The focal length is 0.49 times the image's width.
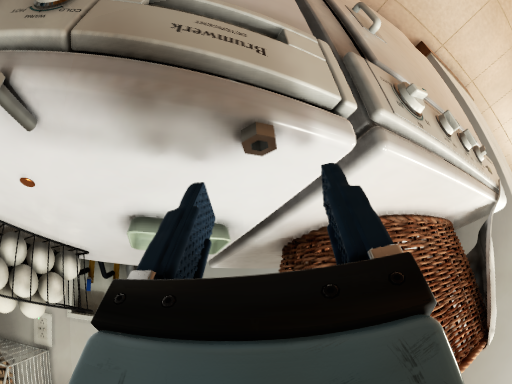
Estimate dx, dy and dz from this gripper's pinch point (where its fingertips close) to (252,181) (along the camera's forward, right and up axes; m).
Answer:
(0.087, -0.009, 0.011)

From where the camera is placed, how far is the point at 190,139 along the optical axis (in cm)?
17.6

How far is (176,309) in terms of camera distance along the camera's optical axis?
2.36 inches

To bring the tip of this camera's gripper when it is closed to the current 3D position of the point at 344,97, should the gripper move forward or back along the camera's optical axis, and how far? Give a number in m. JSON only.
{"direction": "forward", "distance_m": 0.049}

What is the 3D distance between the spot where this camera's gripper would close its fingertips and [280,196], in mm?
124

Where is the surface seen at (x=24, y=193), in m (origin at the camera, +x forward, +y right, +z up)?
(0.221, -0.286, -0.002)

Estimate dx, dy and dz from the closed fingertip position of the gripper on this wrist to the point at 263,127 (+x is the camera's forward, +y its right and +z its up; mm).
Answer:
(12, -1, 44)

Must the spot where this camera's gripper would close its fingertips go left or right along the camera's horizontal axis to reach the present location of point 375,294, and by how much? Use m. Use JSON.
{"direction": "right", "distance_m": 0.023}

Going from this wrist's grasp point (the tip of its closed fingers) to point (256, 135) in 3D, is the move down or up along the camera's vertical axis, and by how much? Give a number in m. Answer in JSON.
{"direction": "up", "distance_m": 0.037}

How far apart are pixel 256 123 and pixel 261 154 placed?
2.6 centimetres

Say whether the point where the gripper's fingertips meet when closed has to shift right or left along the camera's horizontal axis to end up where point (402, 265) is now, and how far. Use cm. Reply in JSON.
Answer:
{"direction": "right", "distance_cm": 3.3}

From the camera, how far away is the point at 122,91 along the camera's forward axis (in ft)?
0.422

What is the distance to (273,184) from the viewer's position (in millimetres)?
249

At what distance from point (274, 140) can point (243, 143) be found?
0.021 meters

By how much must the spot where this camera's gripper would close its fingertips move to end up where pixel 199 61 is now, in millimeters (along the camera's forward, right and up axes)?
(3, -45, 91)

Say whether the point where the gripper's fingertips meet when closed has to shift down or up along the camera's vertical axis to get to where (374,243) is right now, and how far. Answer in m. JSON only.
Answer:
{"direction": "down", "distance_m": 0.017}

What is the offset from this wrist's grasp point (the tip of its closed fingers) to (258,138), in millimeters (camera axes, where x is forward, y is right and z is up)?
(11, -4, 36)

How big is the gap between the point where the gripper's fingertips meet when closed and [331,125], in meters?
0.083

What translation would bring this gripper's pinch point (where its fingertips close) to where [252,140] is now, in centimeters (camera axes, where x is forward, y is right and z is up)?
(1.2, -0.8, 3.5)

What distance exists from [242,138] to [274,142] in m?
0.022
